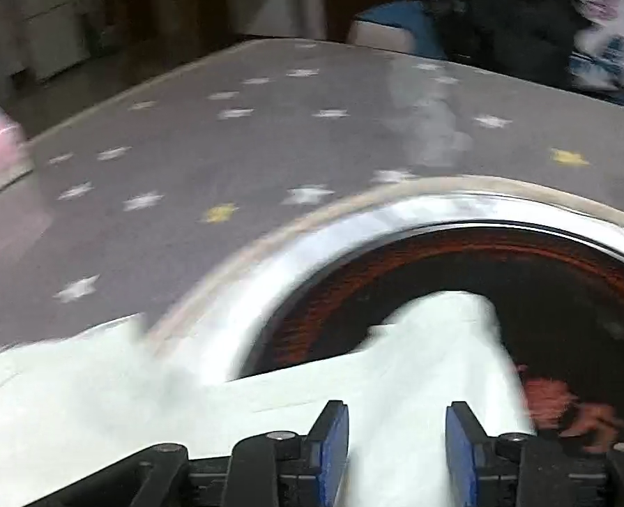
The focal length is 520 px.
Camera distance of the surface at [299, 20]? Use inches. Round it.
108 inches.
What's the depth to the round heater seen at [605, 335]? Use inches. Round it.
8 inches.
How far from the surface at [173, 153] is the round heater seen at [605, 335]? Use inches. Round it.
14 inches.
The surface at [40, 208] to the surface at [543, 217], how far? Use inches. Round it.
16 inches.
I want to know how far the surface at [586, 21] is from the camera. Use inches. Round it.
47 inches.
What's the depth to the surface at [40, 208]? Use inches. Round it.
16 inches.
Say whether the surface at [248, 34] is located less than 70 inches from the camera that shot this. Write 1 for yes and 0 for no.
0
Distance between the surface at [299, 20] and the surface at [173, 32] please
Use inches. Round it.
70 inches.
